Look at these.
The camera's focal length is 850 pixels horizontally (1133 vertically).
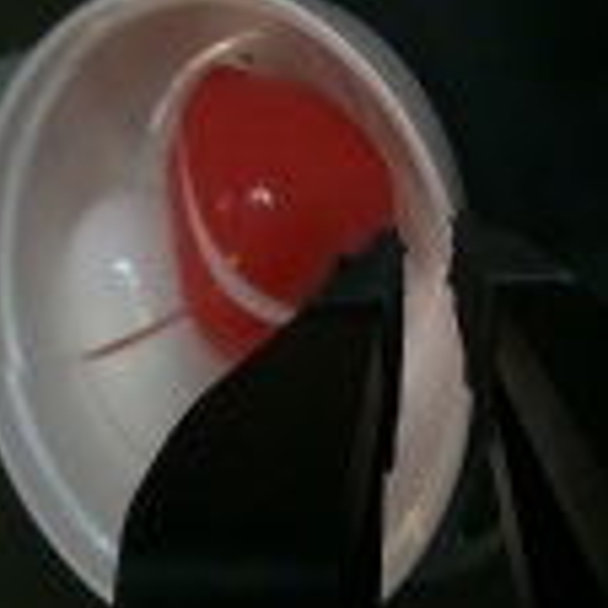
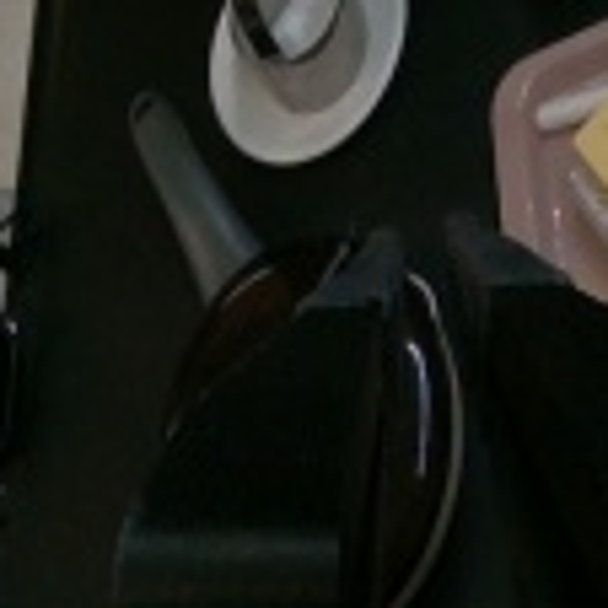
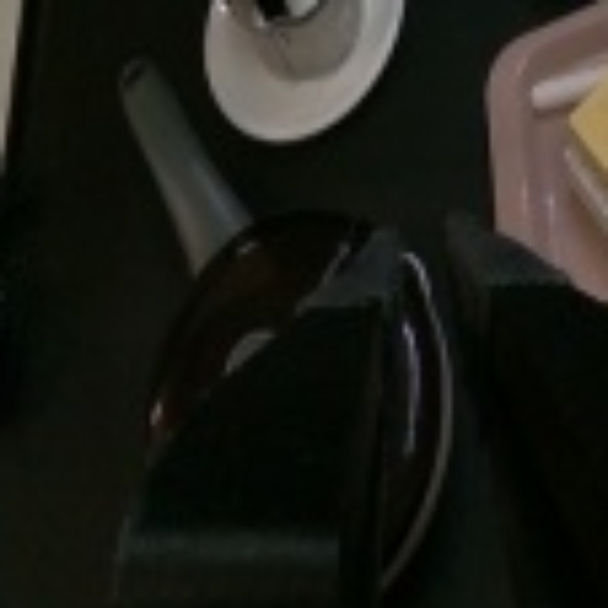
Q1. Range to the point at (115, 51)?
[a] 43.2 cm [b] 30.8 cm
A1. [a] 43.2 cm

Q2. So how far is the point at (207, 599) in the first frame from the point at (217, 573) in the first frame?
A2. 0.2 cm

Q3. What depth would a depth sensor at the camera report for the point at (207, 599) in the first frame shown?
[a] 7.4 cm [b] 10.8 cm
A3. [a] 7.4 cm

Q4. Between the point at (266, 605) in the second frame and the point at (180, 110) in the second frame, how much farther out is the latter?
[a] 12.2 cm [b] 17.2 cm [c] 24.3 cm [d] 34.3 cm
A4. [d] 34.3 cm

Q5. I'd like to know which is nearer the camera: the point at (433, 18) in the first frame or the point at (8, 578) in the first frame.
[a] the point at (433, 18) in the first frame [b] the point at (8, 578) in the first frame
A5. [a] the point at (433, 18) in the first frame

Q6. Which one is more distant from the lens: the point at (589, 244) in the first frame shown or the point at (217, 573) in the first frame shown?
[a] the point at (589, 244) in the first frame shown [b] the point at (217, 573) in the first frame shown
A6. [a] the point at (589, 244) in the first frame shown

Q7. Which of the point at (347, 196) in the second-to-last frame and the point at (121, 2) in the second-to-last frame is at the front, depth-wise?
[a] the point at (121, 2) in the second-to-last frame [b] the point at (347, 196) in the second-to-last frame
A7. [b] the point at (347, 196) in the second-to-last frame

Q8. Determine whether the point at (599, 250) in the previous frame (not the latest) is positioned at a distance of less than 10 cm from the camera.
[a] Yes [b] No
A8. [b] No

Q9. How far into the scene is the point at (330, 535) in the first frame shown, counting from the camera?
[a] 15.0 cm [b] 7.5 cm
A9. [b] 7.5 cm

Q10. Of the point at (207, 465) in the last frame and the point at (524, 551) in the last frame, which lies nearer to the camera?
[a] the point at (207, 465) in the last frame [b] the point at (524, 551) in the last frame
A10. [a] the point at (207, 465) in the last frame

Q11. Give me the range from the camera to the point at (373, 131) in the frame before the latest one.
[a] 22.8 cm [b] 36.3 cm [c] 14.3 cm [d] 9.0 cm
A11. [b] 36.3 cm

